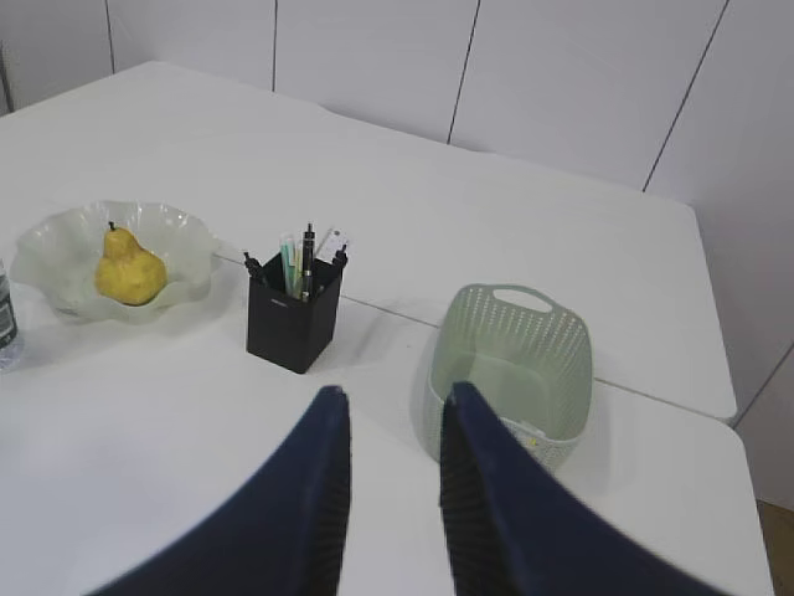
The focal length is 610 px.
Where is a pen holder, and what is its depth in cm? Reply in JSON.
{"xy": [290, 329], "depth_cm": 63.3}
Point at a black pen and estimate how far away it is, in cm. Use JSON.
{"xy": [307, 235], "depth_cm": 63.6}
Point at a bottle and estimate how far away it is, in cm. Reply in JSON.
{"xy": [9, 332], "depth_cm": 59.5}
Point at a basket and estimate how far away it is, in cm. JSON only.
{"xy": [527, 359], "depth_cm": 71.5}
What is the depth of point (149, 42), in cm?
138.1
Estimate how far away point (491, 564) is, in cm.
7.5
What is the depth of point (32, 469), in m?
0.52
